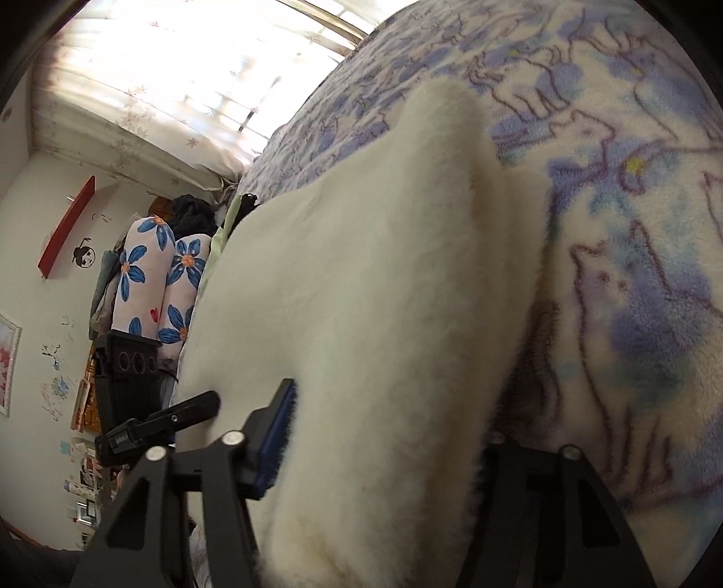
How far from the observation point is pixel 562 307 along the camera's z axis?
0.09 m

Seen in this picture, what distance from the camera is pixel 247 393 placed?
14.6 cm

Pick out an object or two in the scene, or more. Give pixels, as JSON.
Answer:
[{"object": "garment", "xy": [361, 294]}, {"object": "blanket", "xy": [632, 226]}, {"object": "bright curtained window", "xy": [180, 68]}]

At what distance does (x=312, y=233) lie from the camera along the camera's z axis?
6.29 inches

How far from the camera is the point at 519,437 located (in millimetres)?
82

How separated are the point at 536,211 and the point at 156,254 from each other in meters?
1.24

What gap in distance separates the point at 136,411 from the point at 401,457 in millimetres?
264

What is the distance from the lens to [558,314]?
0.09m

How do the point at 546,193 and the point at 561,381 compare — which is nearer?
the point at 561,381

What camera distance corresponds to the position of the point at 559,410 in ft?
0.24

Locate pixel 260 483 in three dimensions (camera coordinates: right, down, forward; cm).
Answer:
(-3.0, 5.1, 6.7)

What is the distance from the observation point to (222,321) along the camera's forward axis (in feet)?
0.60

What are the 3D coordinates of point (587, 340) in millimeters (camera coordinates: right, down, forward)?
(79, 10, 73)

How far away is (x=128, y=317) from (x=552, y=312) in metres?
1.17

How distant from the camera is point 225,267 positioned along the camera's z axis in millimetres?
224

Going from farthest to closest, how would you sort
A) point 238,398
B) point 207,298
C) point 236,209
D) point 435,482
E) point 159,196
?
point 159,196, point 236,209, point 207,298, point 238,398, point 435,482

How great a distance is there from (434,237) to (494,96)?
0.579 feet

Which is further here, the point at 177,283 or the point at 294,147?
the point at 177,283
